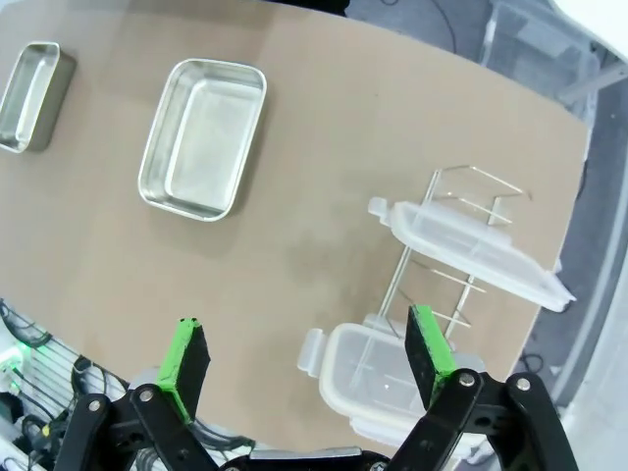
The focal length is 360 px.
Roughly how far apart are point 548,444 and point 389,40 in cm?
47.5

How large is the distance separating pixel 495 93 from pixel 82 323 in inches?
27.07

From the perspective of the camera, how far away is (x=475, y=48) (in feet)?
3.851

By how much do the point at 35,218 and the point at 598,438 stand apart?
185.8cm

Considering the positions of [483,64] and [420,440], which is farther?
[483,64]

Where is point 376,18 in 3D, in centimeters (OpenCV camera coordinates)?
(23.0, -88.8, 121.1)

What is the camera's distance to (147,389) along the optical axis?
90 mm

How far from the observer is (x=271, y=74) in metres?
0.428

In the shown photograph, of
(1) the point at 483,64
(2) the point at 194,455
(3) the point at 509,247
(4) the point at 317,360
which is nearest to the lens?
(2) the point at 194,455

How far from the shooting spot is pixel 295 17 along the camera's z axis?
423 mm

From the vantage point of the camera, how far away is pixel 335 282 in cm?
43.2

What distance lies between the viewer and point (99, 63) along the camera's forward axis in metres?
0.450

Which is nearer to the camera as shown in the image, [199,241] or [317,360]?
[317,360]

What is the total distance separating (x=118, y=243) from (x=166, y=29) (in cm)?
32.8

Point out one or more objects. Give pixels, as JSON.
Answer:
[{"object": "wire rack", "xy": [442, 285]}]

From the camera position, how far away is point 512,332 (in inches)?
16.69

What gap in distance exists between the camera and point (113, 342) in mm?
457

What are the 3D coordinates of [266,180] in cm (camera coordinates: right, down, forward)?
(-6.4, -7.7, 43.3)
